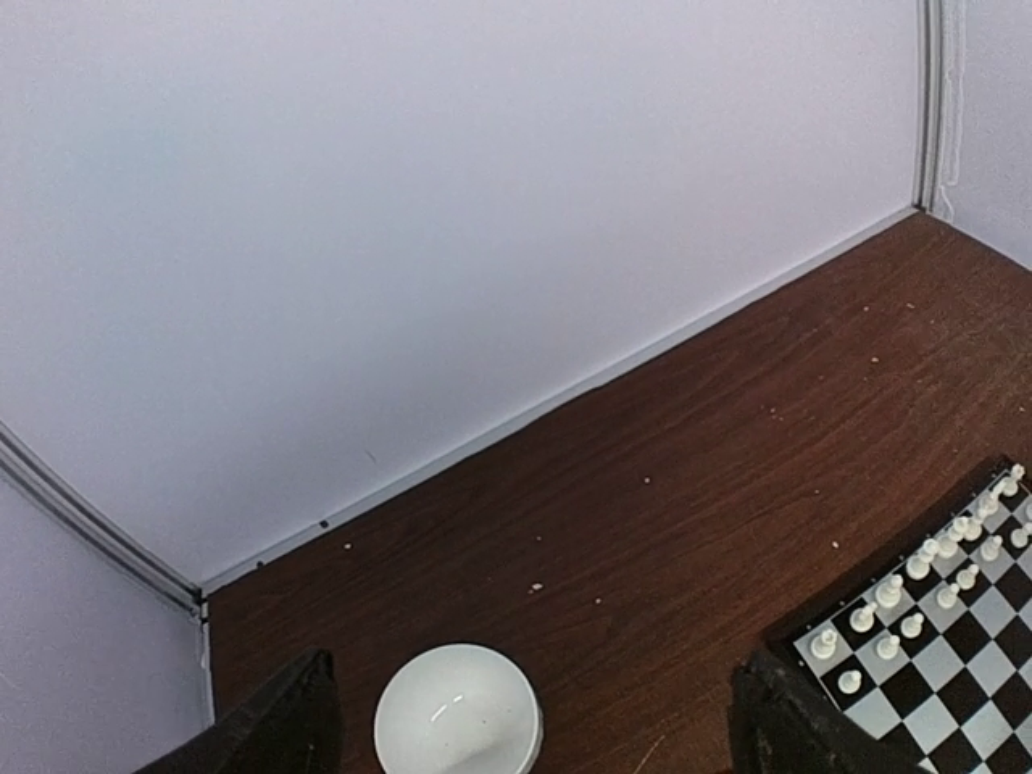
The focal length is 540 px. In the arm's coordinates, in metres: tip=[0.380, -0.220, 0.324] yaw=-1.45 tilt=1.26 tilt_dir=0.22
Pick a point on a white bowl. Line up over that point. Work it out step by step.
White bowl: at (457, 713)
Going straight down, the gripper lands: below the image
Offset right in the image ≈ -0.141 m
Offset up in the image ≈ 0.072 m
Image right, in the arm's axes = (cos(yaw), sin(yaw)) = (cos(-1.45), sin(-1.45)) = (0.121, -0.993)
Image up, in the arm's axes = (-sin(yaw), cos(yaw)) = (0.993, 0.121)
Move = offset right · image right + offset up · image up = -0.141 · (0.121, -0.993) + 0.072 · (0.993, 0.121) = (0.054, 0.149) m
Target = tip + move = (0.380, -0.220) + (0.054, 0.149) = (0.434, -0.071) m
Distance to move = √(0.054² + 0.149²) = 0.158 m
Already lined up (within 0.02 m)? 0.158 ≥ 0.02, so no
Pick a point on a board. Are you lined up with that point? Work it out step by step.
Board: at (952, 702)
Going straight down, the gripper lands: below the image
Offset right in the image ≈ 0.212 m
Offset up in the image ≈ 0.020 m
Image right, in the arm's axes = (cos(yaw), sin(yaw)) = (cos(-1.45), sin(-1.45)) = (0.121, -0.993)
Image up, in the arm's axes = (-sin(yaw), cos(yaw)) = (0.993, 0.121)
Move = offset right · image right + offset up · image up = 0.212 · (0.121, -0.993) + 0.020 · (0.993, 0.121) = (0.046, -0.208) m
Target = tip + move = (0.380, -0.220) + (0.046, -0.208) = (0.426, -0.428) m
Distance to move = √(0.046² + (-0.208)²) = 0.213 m
Lined up (within 0.02 m)? 0.213 ≥ 0.02, so no
